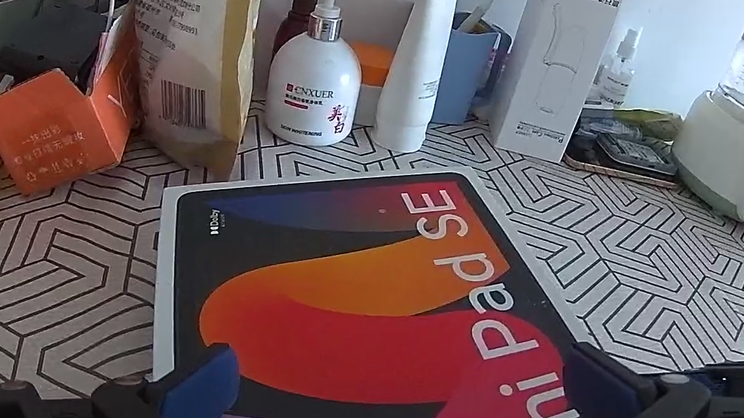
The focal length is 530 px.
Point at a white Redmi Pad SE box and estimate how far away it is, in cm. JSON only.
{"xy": [349, 298], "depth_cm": 19.8}
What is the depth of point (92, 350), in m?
0.222
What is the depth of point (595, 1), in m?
0.414
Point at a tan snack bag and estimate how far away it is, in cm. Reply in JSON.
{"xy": [207, 22], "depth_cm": 28.7}
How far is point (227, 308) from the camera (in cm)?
19.0
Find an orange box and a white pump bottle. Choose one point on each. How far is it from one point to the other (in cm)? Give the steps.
Orange box: at (52, 128), depth ≈ 27.1 cm
White pump bottle: at (315, 79), depth ≈ 39.2 cm
Difference across the image ≈ 15.9 cm
Depth difference = 39.2 - 27.1 = 12.1 cm
Distance = √(difference across the image² + depth difference²) = √(15.9² + 12.1²) = 20.0 cm
